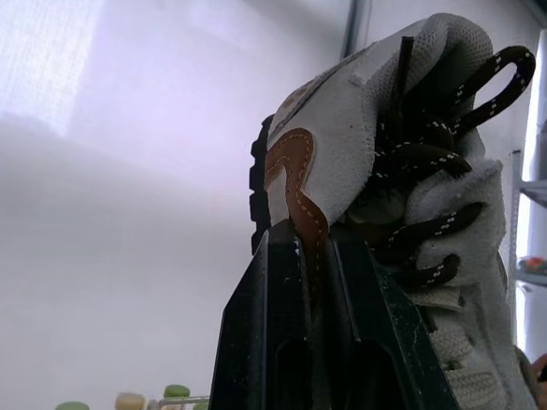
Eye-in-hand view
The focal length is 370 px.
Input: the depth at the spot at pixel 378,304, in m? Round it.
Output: Roughly 0.07 meters.
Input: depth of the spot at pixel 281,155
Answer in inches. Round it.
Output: Estimated at 4 inches.
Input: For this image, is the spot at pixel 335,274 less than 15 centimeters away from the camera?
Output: yep
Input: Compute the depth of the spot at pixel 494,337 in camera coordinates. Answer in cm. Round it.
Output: It's roughly 9 centimeters from the lens.
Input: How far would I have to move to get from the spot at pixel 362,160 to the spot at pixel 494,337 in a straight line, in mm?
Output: About 57 millimeters apart.
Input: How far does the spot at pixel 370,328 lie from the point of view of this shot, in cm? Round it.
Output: It's roughly 6 centimeters from the lens.
